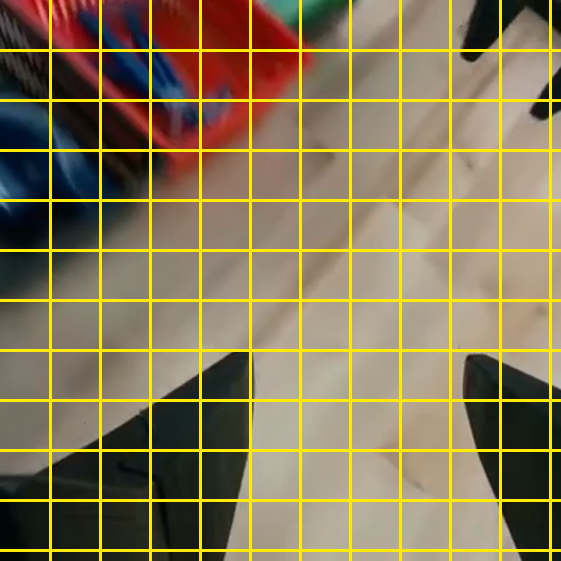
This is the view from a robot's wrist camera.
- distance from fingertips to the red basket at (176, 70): 28.8 cm
